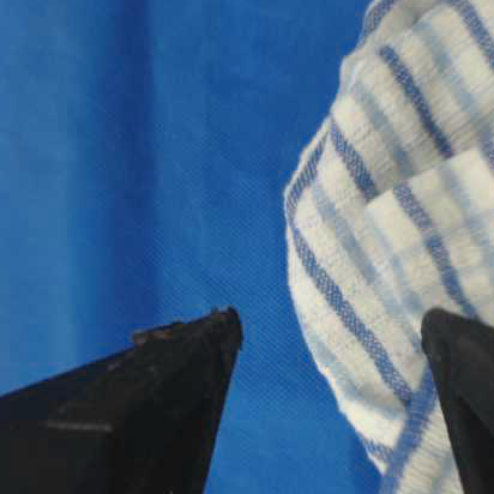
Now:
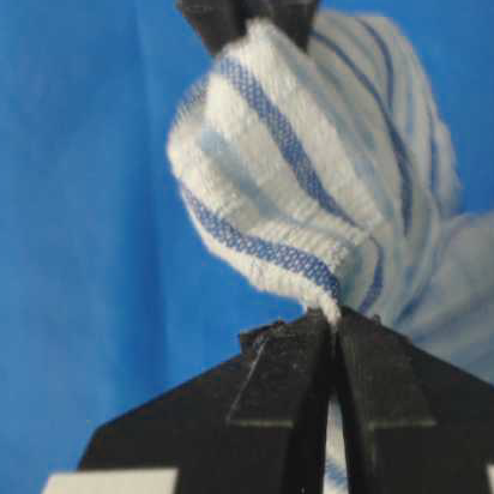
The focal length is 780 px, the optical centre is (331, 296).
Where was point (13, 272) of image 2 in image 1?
out of view
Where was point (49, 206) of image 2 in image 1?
out of view
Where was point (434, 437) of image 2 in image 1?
on the gripper
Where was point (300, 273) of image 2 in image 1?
moved
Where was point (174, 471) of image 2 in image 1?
on the gripper
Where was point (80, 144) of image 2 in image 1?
out of view
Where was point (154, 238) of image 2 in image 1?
out of view
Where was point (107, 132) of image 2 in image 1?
out of view
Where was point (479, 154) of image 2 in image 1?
out of view
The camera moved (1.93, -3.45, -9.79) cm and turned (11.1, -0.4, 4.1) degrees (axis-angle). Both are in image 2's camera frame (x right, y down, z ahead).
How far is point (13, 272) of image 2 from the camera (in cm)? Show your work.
In image 1: out of view, so can't triangulate
Depth ≈ 37.8 cm
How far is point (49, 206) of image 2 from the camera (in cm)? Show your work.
In image 1: out of view, so can't triangulate
Depth ≈ 38.4 cm
